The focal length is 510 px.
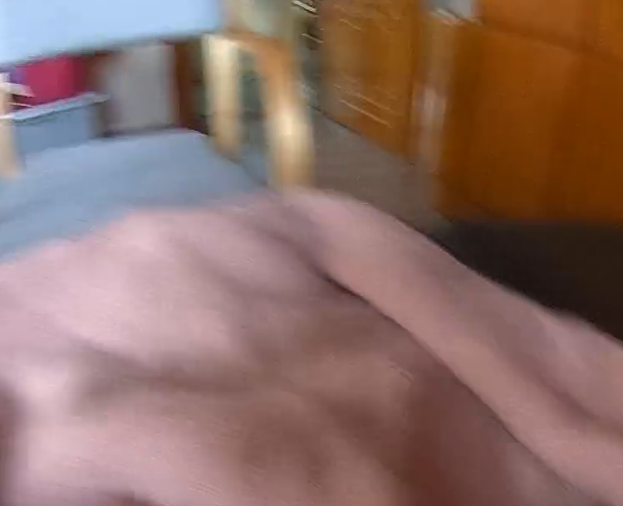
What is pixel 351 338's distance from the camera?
0.227 m

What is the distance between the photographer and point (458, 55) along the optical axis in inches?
59.64

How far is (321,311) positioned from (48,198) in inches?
21.85

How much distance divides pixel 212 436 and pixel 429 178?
178.9cm

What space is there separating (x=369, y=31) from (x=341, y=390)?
241.1cm

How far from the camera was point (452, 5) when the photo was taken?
4.954 ft

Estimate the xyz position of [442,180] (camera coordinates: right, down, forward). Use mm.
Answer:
(461, -273, 1763)

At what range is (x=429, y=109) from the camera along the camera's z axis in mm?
1767

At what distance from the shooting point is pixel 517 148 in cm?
139.5

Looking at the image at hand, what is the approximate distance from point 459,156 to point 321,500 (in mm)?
1634

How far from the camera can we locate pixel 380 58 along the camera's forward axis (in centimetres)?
227.2

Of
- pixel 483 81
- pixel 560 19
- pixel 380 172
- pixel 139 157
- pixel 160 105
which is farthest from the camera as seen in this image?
pixel 160 105

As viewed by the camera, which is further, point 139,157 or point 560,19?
point 560,19

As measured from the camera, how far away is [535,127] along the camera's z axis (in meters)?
1.310

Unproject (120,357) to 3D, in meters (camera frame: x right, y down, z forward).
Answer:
(-0.082, 0.043, 0.204)

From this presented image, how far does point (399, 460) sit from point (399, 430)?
15 millimetres

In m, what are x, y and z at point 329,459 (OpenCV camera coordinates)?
(0.007, 0.069, 0.163)

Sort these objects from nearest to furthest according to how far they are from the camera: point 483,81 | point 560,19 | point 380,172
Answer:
point 560,19, point 483,81, point 380,172

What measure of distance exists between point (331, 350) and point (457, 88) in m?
1.552

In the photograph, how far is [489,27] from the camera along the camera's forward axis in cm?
136.1

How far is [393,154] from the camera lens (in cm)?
218.6

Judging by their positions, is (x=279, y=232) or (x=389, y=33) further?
(x=389, y=33)

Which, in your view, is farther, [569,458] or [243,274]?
[243,274]
